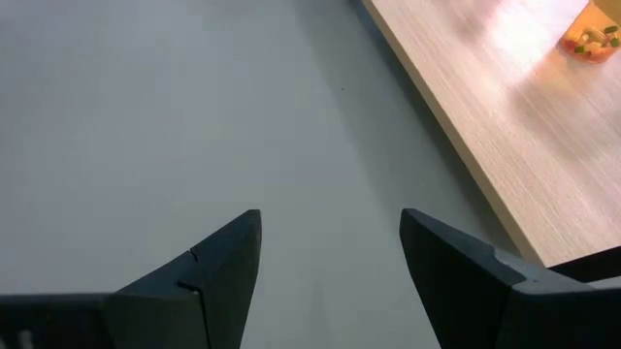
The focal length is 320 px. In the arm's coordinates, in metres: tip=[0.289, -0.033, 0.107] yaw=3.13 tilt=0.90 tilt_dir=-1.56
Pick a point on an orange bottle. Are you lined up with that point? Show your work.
Orange bottle: at (589, 42)
Spot straight below the gripper: (328, 292)
Gap right in the picture ≈ 0.209 m
Gap up in the picture ≈ 0.176 m
Picture right, in the arm's axes = (cos(yaw), sin(yaw)) = (cos(3.13), sin(3.13)) = (-1.000, 0.012)
Picture up, in the arm's axes = (-sin(yaw), cos(yaw)) = (-0.012, -1.000)
Move = gap right × picture right + gap up × picture up = 0.209 × (-1.000, 0.012) + 0.176 × (-0.012, -1.000) = (-0.211, -0.173) m
Target = tip + move = (0.289, -0.033) + (-0.211, -0.173) = (0.078, -0.206) m
Length of the move = √((-0.211)² + (-0.173)²) = 0.273 m
Lined up (within 0.02 m)? 0.273 ≥ 0.02, so no
